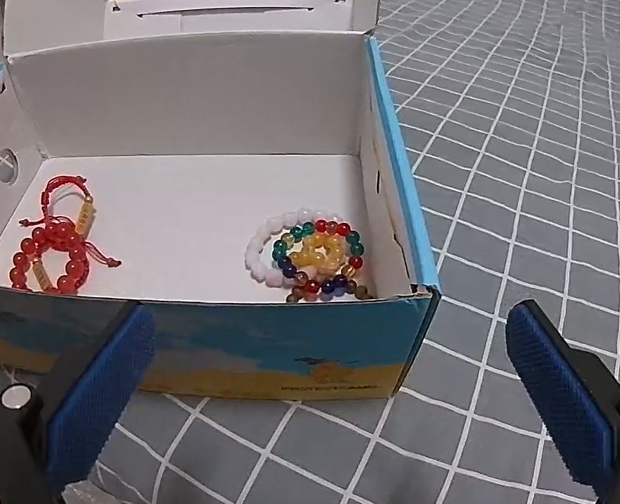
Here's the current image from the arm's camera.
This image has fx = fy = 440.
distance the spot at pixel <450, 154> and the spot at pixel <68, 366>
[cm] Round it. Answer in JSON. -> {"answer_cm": 38}
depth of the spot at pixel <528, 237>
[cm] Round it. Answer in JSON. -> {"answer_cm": 32}
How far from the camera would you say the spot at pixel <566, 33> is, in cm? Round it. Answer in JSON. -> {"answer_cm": 65}
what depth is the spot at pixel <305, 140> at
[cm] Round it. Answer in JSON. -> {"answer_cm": 38}
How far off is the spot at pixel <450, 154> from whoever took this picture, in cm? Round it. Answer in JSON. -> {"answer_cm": 39}
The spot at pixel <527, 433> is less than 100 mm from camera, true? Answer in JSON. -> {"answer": false}
